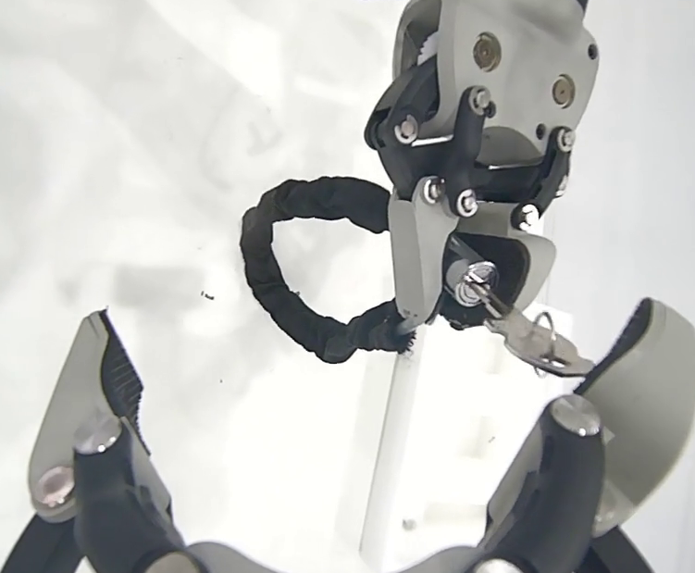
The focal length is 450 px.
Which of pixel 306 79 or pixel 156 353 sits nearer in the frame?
pixel 156 353

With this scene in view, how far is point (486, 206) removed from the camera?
176mm

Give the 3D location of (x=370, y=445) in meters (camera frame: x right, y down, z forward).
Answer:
(0.023, 0.167, 0.462)

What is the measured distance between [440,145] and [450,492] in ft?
1.381

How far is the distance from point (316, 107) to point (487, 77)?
31.5 centimetres

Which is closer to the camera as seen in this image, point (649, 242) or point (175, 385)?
point (175, 385)

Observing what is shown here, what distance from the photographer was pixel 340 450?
0.449 m

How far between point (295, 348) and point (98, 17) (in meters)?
0.332

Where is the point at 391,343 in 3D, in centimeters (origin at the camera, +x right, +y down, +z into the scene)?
(1.9, 2.6, 19.8)

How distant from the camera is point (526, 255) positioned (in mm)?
164

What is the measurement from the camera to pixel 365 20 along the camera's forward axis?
1.483ft

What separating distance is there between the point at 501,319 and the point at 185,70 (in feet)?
1.190

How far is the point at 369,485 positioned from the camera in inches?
18.18

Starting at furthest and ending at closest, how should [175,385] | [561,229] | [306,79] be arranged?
[561,229]
[306,79]
[175,385]

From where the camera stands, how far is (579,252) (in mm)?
1437

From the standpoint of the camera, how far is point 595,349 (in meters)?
1.463

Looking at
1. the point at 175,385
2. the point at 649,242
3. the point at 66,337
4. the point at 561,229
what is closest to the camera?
the point at 66,337

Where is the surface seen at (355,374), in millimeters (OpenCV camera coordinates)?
(7, 91, 454)

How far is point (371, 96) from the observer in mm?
456

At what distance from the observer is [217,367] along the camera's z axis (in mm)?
402

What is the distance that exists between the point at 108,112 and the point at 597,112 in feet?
5.265

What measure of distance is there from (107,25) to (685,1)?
7.609 ft
